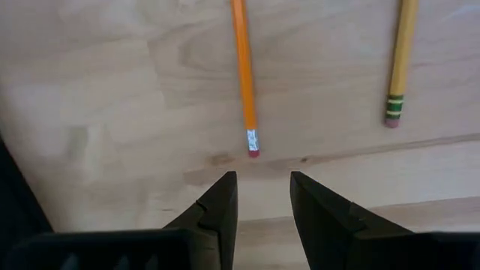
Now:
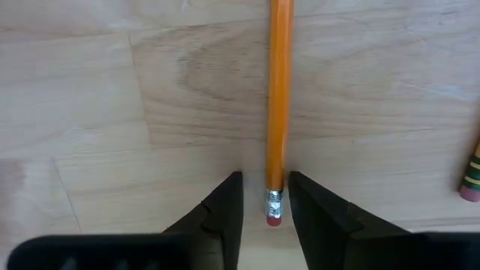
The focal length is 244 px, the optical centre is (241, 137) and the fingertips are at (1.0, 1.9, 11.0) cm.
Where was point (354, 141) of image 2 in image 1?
[303, 91]
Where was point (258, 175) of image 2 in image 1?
[240, 122]
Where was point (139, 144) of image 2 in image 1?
[159, 106]
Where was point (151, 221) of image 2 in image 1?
[173, 161]
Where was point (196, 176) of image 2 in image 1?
[200, 125]
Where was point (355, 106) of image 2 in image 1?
[299, 66]
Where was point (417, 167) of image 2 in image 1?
[350, 106]
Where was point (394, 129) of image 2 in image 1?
[329, 80]
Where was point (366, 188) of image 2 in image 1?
[317, 126]
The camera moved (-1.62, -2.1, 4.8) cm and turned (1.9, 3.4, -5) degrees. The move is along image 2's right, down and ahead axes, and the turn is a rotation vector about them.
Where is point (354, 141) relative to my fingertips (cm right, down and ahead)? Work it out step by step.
Match in image 1: (303, 91)
Lens distortion: small
Corrected for the turn = (303, 91) rotated by (-1.9, -3.4, 5) degrees = (291, 105)
Disparity in x = 291 - 354 = -63 px
Pixels from centre = 291 - 241 = 50 px
Depth = (focal length × move right - pixels from centre × move ahead) / disparity = (244 × (-1.62) - 50 × 4.8) / (-63) = (-395.28 - 240) / (-63) = -635.28 / (-63) = 10.1 cm
Right of the camera = (x - centre x) × depth / focal length = (354 - 241) × 10.1 / 244 = 4.7 cm
Down from the camera = (y - centre y) × depth / focal length = (141 - 137) × 10.1 / 244 = 0.2 cm
From the fingertips = (right, down, depth) - fingertips = (4.7, 0.2, 10.1) - (1.0, 1.9, 11.0) = (3.7, -1.7, -0.9) cm
Between the fingers? no
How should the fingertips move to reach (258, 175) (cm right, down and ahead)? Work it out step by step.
Match in image 1: (240, 122)
Lens distortion: small
Corrected for the turn = (240, 122) rotated by (-1.9, -3.4, 5) degrees = (226, 129)
Disparity in y = 129 - 175 = -46 px
Pixels from centre = 129 - 137 = -8 px
Depth = (focal length × move down - pixels from centre × move ahead) / disparity = (244 × (-2.1) - (-8) × 4.8) / (-46) = (-512.4 - (-38.4)) / (-46) = -474 / (-46) = 10.3 cm
Right of the camera = (x - centre x) × depth / focal length = (258 - 241) × 10.3 / 244 = 0.7 cm
Down from the camera = (y - centre y) × depth / focal length = (175 - 137) × 10.3 / 244 = 1.6 cm
From the fingertips = (right, down, depth) - fingertips = (0.7, 1.6, 10.3) - (1.0, 1.9, 11.0) = (-0.3, -0.3, -0.7) cm
Between the fingers? yes
